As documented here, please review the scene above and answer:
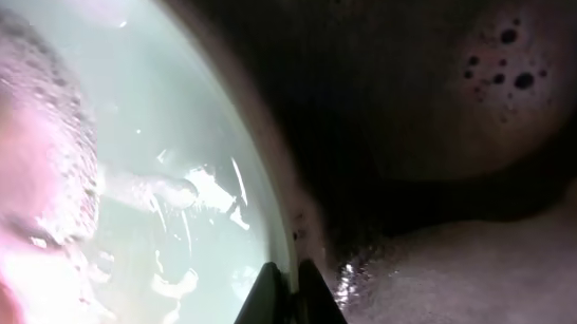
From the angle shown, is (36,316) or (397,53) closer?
(397,53)

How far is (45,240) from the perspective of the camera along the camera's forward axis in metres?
0.108

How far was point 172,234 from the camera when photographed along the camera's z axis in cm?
10.0

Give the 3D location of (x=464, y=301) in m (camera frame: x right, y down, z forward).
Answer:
(0.048, 0.038, 0.094)

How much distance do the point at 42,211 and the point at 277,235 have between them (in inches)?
2.94

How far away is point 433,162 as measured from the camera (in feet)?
0.269

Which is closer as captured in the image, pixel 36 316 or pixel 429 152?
pixel 429 152

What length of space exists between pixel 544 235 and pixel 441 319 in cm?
3.5

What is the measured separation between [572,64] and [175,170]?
96 millimetres

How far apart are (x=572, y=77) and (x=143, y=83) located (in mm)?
98

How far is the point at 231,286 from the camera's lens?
10.2 cm

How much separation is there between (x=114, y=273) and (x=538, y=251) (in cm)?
12.3

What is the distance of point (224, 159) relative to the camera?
89mm

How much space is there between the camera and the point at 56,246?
10.8 centimetres

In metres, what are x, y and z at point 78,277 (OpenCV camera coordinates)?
(-0.070, 0.038, 0.111)

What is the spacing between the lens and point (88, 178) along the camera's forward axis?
9.8cm

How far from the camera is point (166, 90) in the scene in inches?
3.35

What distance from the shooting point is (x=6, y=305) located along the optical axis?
0.120m

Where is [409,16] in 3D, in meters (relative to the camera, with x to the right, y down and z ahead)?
(0.026, -0.032, 0.075)

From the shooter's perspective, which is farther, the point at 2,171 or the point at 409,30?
the point at 2,171

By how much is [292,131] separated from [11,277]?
113mm
